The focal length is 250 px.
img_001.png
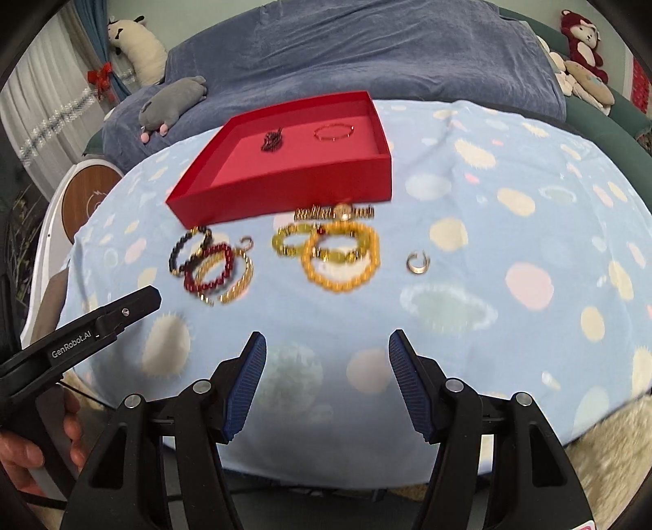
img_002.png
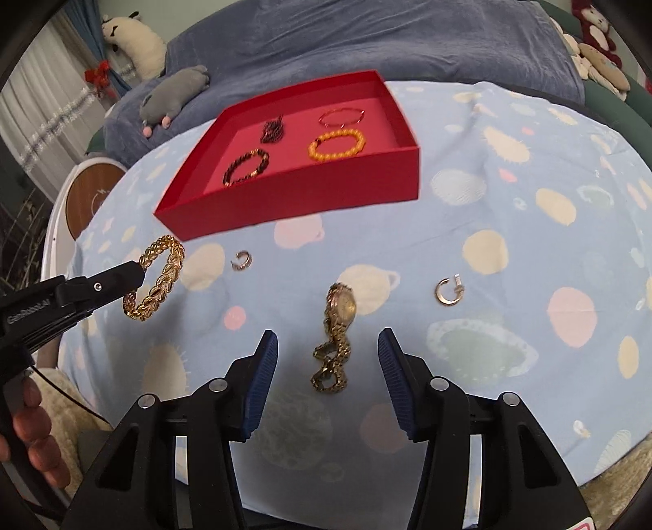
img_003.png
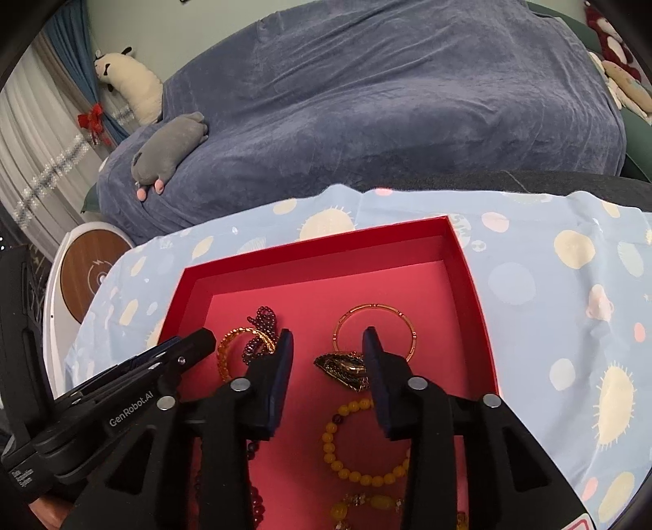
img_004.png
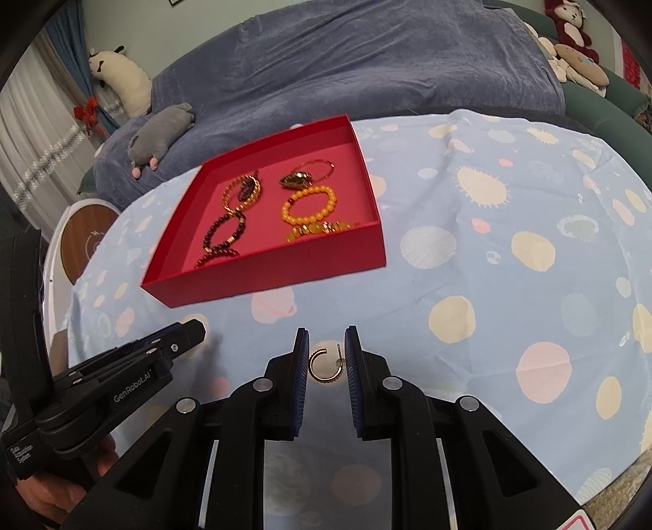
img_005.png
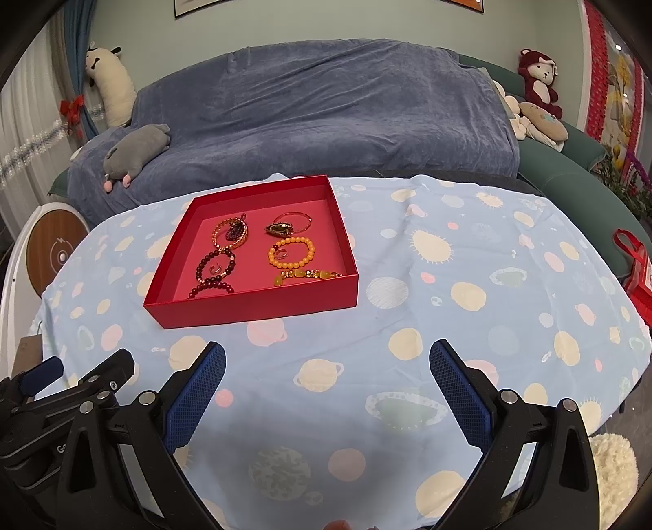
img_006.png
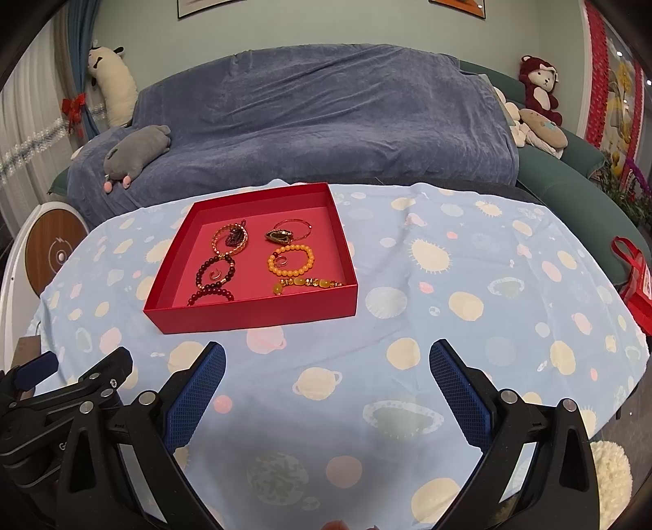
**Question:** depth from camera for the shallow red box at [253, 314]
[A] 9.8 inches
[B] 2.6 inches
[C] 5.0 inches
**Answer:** A

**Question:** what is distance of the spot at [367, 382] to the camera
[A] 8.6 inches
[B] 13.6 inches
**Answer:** A

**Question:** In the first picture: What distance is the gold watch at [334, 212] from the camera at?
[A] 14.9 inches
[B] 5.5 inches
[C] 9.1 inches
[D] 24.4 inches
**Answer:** C

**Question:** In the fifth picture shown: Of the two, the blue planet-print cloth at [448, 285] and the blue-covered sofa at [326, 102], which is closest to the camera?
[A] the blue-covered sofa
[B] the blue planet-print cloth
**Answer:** B

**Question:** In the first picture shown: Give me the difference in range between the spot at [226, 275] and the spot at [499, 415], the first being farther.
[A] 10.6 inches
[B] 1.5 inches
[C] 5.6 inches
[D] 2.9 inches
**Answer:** C

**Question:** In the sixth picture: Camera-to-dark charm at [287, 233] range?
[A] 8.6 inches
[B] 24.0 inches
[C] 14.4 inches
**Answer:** C

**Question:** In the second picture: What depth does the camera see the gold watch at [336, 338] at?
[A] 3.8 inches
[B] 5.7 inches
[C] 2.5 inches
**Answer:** B

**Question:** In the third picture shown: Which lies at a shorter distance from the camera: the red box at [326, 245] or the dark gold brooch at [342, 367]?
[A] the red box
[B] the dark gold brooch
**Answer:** B

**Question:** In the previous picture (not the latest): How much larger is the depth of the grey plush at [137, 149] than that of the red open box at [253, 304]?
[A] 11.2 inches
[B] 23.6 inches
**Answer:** B

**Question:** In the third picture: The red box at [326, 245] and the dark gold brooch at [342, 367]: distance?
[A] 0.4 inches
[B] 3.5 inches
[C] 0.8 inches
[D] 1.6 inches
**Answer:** B

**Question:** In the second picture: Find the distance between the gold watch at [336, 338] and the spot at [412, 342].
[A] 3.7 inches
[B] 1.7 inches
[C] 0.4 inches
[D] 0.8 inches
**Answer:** B

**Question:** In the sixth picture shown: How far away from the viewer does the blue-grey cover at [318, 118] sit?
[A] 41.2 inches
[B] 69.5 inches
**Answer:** A

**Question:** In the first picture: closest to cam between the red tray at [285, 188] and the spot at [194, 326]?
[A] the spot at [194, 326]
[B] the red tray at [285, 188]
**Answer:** A

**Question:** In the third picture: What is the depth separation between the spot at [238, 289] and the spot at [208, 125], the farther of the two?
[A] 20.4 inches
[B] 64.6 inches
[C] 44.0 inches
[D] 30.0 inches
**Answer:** D

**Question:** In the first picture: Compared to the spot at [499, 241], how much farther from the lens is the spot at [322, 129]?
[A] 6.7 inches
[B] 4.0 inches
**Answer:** A

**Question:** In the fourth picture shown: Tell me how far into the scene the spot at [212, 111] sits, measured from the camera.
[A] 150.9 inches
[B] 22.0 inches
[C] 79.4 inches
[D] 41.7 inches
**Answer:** D

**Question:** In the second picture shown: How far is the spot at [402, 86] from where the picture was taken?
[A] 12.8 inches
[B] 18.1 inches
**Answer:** A

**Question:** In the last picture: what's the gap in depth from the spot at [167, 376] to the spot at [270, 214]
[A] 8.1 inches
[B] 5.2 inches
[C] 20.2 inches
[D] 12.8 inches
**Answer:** A

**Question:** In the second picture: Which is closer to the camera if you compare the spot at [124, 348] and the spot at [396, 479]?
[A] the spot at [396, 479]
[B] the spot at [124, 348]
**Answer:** A

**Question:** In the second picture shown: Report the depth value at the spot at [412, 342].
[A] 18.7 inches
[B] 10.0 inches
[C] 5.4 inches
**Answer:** C

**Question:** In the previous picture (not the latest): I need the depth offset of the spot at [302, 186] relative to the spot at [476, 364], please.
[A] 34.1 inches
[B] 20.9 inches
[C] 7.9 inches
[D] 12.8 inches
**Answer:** C

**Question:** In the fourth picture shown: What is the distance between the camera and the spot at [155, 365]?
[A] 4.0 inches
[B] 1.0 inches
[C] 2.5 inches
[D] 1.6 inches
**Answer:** A

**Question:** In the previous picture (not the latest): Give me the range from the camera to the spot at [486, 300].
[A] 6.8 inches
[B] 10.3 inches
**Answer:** B

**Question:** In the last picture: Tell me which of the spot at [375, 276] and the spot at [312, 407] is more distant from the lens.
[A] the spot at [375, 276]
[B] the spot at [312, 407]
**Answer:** A

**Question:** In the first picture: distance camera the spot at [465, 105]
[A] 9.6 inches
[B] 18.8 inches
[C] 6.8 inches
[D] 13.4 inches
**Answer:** D

